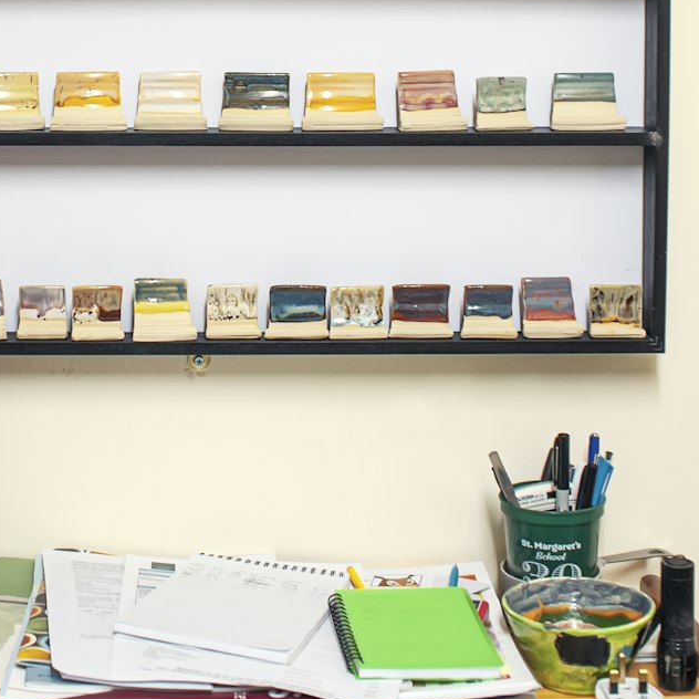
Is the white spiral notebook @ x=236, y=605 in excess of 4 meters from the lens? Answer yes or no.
No.
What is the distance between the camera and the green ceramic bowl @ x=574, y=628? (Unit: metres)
Approximately 1.78 meters.
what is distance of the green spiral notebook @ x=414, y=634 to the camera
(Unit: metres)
Approximately 1.74 meters.
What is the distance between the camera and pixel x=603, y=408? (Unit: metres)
Approximately 1.99 meters.
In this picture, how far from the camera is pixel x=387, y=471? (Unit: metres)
Approximately 1.98 meters.
